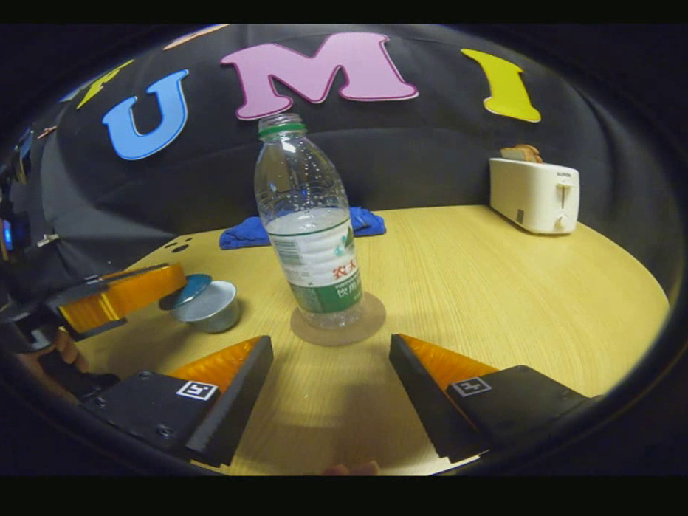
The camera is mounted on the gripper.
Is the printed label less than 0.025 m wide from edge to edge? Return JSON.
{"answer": false}

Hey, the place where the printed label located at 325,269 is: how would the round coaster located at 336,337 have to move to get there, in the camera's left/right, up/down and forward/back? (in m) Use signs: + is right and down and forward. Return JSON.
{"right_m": -0.013, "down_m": -0.077, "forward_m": -0.043}

